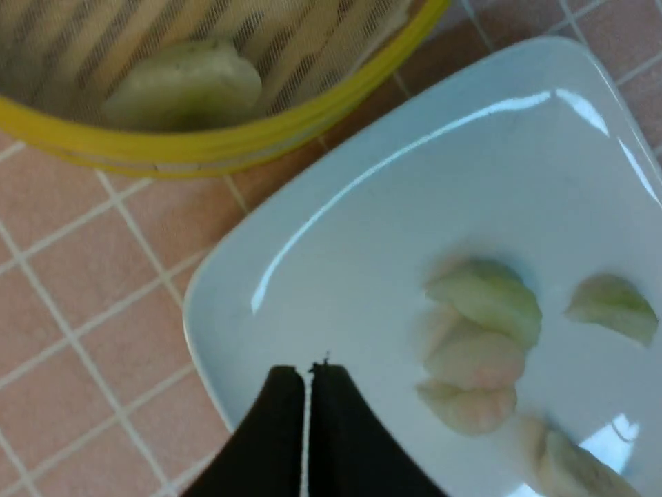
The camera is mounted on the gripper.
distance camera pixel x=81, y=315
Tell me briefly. 27.0 centimetres or so.
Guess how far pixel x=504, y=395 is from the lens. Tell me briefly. Roughly 28.8 centimetres from the viewpoint.
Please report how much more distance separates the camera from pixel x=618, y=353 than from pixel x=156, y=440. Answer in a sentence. It's 4.6 centimetres farther away.
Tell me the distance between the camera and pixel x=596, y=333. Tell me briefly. Roughly 32.0 centimetres from the viewpoint.
